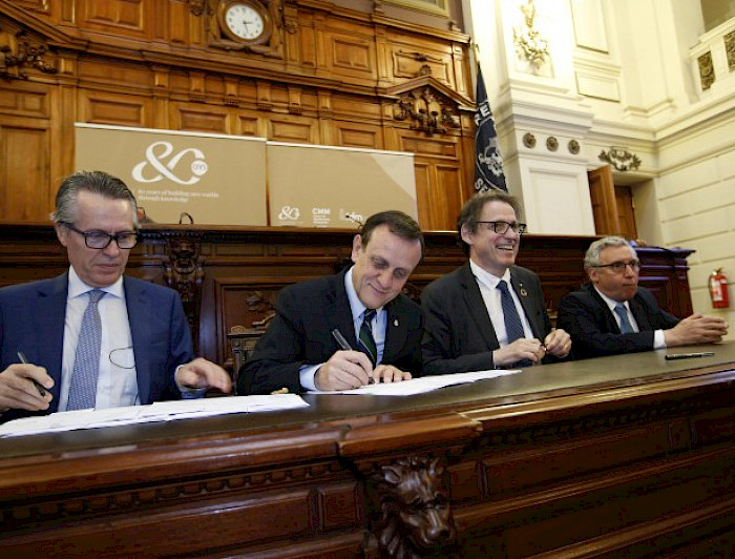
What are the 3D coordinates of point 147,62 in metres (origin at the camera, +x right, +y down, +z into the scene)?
(-2.04, -2.01, 4.89)

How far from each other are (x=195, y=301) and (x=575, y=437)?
2193 millimetres

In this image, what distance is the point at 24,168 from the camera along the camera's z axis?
4406 millimetres

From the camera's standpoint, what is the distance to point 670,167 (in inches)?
274

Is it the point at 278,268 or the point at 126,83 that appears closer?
the point at 278,268

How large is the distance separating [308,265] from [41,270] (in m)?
1.32

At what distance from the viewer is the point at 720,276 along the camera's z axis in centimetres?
629

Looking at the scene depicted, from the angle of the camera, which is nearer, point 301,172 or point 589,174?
point 301,172

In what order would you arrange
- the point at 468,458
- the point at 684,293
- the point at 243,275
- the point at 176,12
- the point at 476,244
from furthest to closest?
the point at 176,12
the point at 684,293
the point at 243,275
the point at 476,244
the point at 468,458

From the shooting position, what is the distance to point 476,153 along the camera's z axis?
5.87 meters

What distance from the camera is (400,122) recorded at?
5.89 metres

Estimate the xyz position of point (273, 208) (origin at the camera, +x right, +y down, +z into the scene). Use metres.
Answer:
(-0.83, -0.63, 4.68)

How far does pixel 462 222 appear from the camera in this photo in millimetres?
2383

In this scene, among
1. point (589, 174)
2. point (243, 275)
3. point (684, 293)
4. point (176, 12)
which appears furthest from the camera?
point (589, 174)

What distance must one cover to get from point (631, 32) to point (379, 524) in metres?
8.56

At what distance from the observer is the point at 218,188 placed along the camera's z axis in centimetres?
448

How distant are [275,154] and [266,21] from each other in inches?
63.1

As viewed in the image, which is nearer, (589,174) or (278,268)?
(278,268)

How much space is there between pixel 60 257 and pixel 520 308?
218 cm

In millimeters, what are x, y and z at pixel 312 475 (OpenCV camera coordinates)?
(-71, 251, 677)

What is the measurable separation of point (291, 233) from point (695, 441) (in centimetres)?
227

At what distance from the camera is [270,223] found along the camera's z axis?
471 cm

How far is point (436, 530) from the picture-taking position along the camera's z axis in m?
0.66
